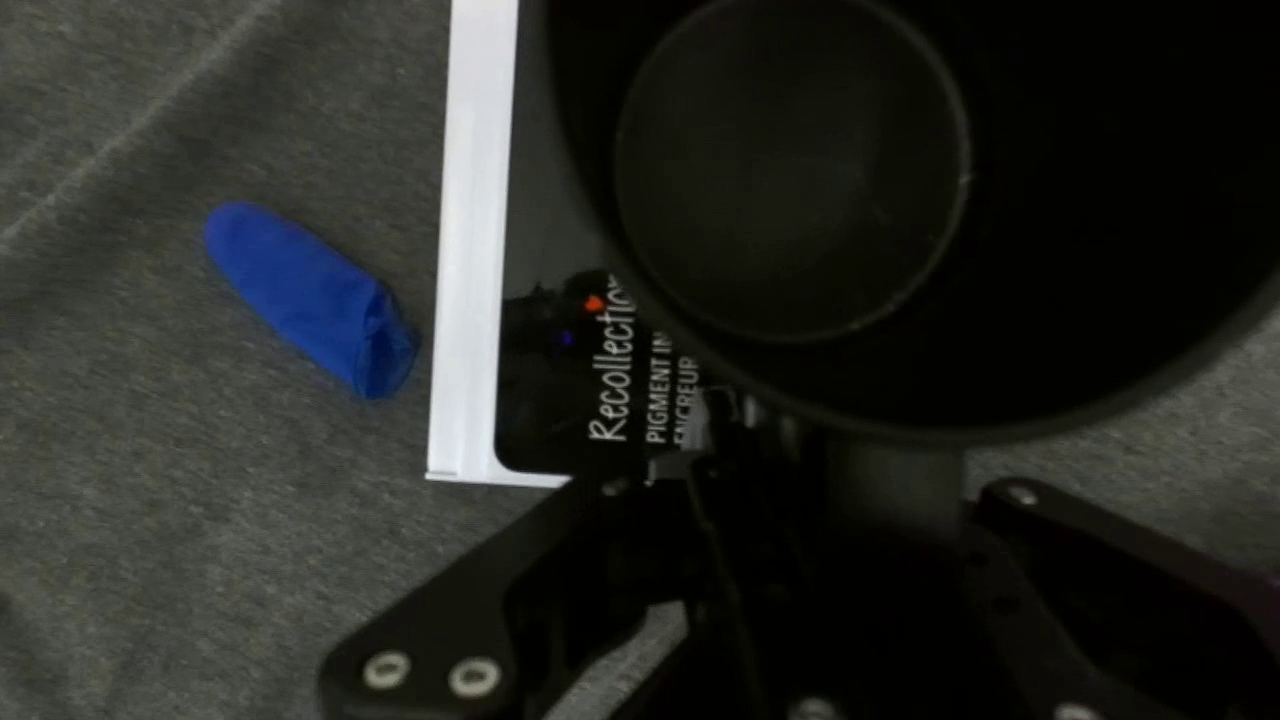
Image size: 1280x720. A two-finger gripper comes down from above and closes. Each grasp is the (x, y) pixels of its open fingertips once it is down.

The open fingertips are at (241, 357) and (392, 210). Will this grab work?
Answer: Yes

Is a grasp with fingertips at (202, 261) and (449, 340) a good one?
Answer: No

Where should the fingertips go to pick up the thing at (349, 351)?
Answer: [[261, 361], [377, 221]]

